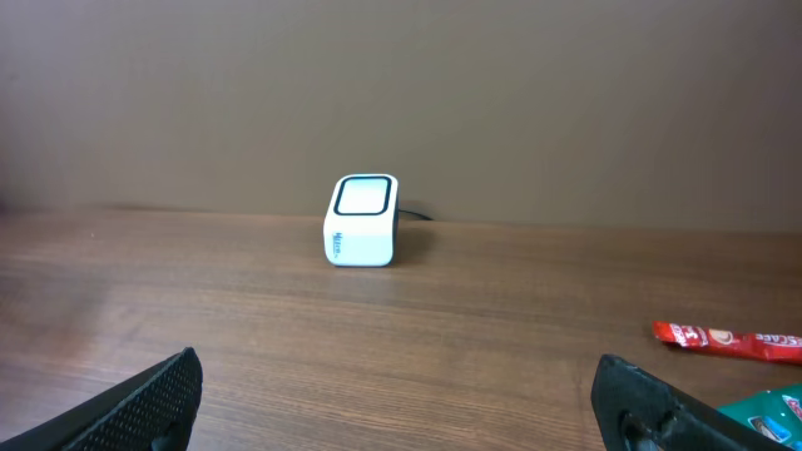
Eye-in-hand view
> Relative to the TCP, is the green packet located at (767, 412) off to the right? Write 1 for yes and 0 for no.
1
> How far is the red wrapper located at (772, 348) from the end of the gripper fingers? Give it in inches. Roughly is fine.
Approx. 16 inches.
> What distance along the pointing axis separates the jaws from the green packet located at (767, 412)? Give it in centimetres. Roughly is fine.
Approx. 11 centimetres.
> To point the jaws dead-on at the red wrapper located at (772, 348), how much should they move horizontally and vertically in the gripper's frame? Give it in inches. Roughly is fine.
13 inches to the right, then 7 inches down.
